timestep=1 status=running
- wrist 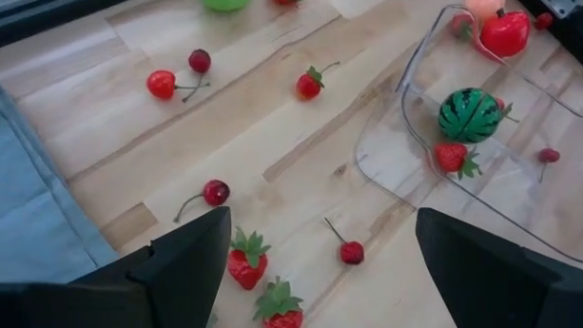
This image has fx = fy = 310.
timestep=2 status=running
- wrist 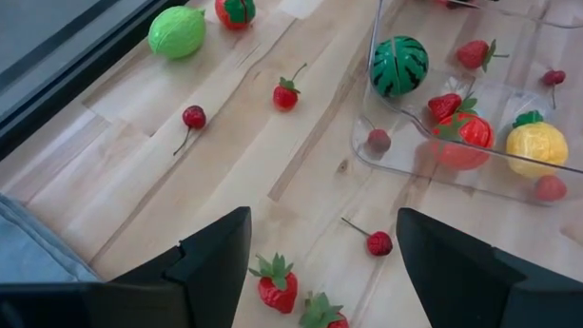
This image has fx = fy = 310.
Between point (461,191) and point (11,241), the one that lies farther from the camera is point (461,191).
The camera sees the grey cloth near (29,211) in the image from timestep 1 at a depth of 22.7 centimeters.
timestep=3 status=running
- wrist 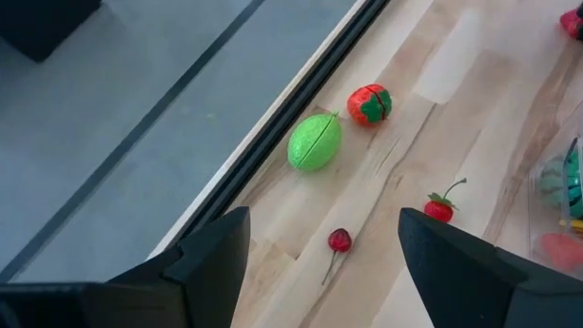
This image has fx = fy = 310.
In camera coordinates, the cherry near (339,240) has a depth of 28.8 centimeters.
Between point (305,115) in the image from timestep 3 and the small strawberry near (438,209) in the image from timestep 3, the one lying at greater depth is point (305,115) in the image from timestep 3.
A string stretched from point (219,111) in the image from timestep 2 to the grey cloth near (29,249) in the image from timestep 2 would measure 19.9 centimeters.
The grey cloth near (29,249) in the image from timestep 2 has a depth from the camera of 24.6 centimeters.
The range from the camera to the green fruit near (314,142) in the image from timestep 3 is 31.2 centimeters.
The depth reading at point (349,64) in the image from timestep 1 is 36.8 centimeters.
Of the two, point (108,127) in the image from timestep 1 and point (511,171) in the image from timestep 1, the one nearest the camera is point (108,127) in the image from timestep 1.
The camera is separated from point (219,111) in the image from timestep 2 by 32.9 centimeters.
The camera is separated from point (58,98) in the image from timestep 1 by 27.0 centimeters.
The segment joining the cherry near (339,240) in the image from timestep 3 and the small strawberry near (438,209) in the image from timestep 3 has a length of 9.5 centimeters.
